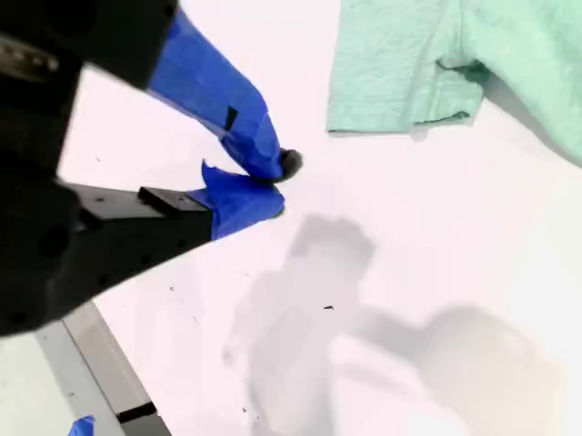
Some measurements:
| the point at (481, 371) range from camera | 13.0 cm |
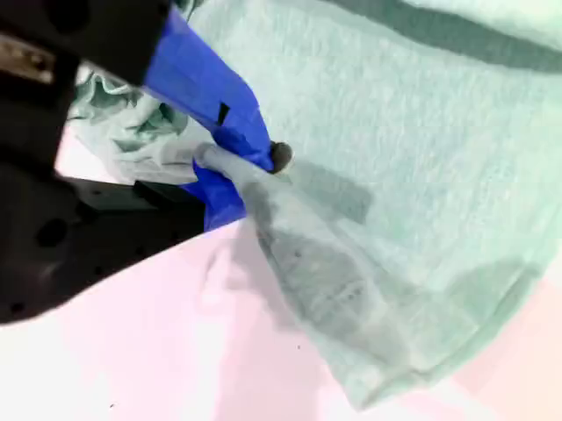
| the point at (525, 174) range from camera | 11.6 cm |
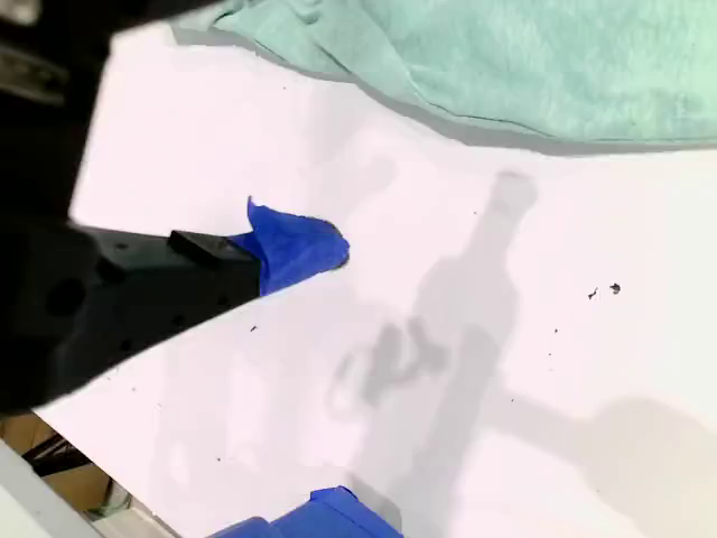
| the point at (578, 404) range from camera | 16.2 cm |
